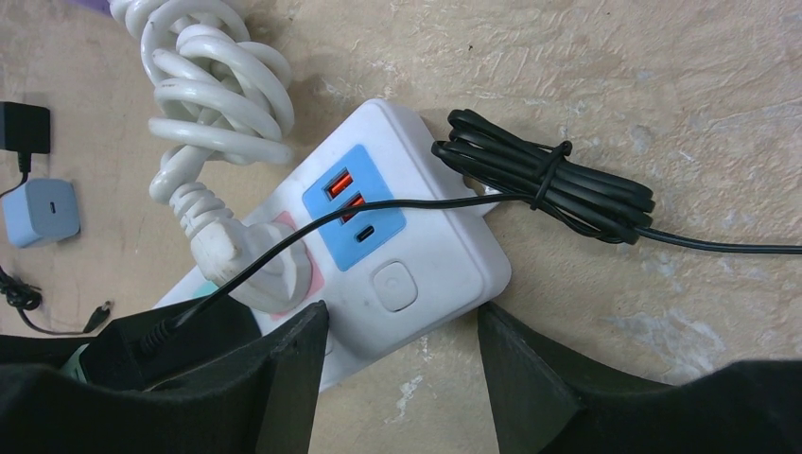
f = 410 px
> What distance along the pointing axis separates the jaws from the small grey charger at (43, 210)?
120 mm
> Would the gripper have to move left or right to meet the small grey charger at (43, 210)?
left
